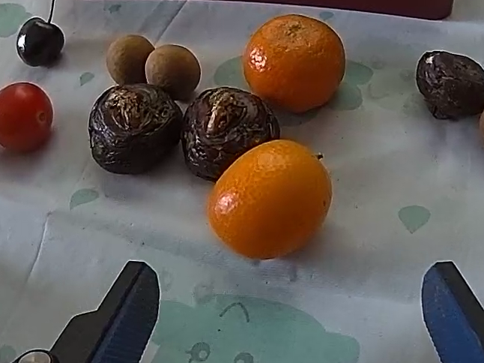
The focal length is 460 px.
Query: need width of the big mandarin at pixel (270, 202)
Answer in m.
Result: 0.040
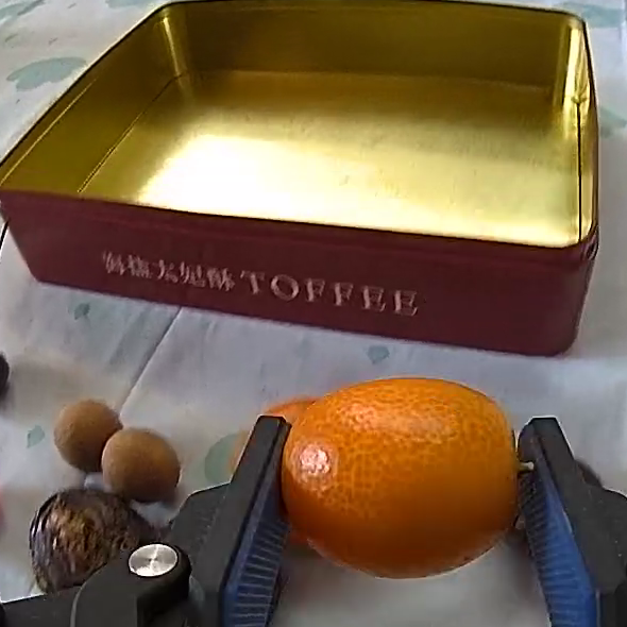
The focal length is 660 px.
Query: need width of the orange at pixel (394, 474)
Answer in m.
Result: 0.037
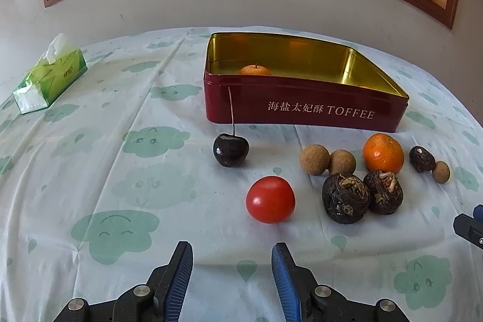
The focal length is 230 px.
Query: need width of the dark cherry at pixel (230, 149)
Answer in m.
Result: 0.026
